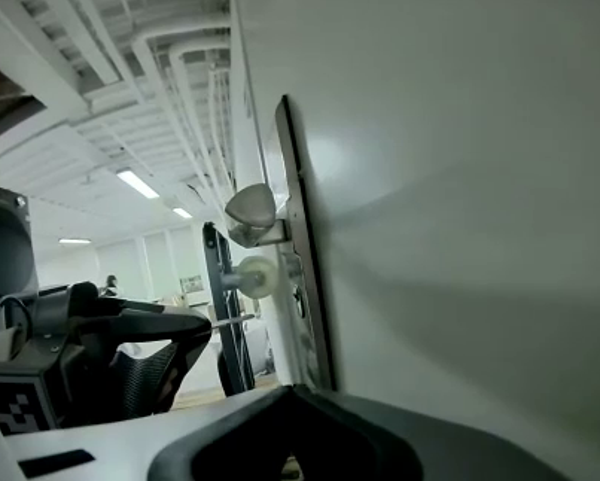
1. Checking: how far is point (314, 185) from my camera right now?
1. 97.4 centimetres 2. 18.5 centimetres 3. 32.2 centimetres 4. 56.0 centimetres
2
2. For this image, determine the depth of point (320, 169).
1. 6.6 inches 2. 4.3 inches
1
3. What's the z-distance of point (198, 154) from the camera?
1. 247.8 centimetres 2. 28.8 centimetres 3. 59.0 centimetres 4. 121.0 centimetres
1
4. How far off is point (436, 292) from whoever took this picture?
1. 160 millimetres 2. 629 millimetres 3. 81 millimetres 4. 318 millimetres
3
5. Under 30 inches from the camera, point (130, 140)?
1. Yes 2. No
2
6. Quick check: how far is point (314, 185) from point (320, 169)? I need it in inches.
0.8 inches.
